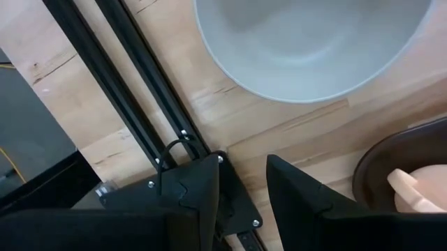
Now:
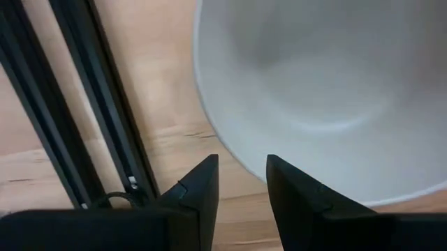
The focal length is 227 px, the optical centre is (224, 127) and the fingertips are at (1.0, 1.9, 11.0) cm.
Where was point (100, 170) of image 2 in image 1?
[161, 134]
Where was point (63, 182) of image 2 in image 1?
[142, 147]
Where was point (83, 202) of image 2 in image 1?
[156, 157]
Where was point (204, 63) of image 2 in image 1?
[209, 36]
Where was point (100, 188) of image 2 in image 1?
[163, 145]
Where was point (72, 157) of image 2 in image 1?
[143, 127]
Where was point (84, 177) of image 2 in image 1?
[153, 140]
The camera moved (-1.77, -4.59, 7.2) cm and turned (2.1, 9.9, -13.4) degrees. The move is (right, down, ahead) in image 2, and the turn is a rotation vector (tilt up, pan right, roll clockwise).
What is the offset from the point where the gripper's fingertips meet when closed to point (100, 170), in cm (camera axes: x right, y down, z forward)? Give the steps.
Same point in image 1: (161, 134)
Lens distortion: small
Corrected for the turn = (161, 134) rotated by (-2.1, -9.9, 13.4) degrees = (116, 122)
Parallax in y = 122 − 170 = -48 px
Pixels from centre = 122 − 127 = -5 px
Depth = (focal length × move down − pixels from centre × move ahead) / parallax = (227 × (-4.59) − (-5) × 7.2) / (-48) = (-1041.93 − (-36)) / (-48) = -1005.93 / (-48) = 21.0 cm
Right of the camera ≈ -11.6 cm
Down from the camera ≈ 4.0 cm
Offset = (right, down, depth) − fingertips = (-11.6, 4.0, 21.0) − (1.0, 1.9, 11.0) = (-12.6, 2.1, 10.0) cm
Is that point where the fingertips would close? no
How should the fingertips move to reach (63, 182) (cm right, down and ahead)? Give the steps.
Same point in image 1: (142, 147)
Lens distortion: small
Corrected for the turn = (142, 147) rotated by (-2.1, -9.9, 13.4) degrees = (91, 131)
Parallax in y = 131 − 182 = -51 px
Pixels from centre = 131 − 127 = 4 px
Depth = (focal length × move down − pixels from centre × move ahead) / parallax = (227 × (-4.59) − 4 × 7.2) / (-51) = (-1041.93 − 28.8) / (-51) = -1070.73 / (-51) = 21.0 cm
Right of the camera ≈ -15.2 cm
Down from the camera ≈ 5.2 cm
Offset = (right, down, depth) − fingertips = (-15.2, 5.2, 21.0) − (1.0, 1.9, 11.0) = (-16.2, 3.3, 10.0) cm
Is that point where the fingertips would close? no
